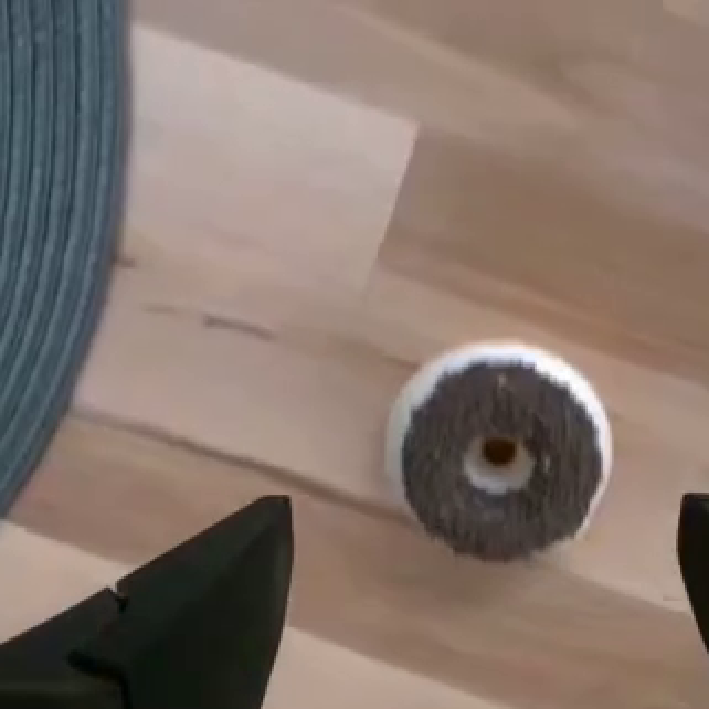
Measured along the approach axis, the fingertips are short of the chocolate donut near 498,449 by 0.05 m.
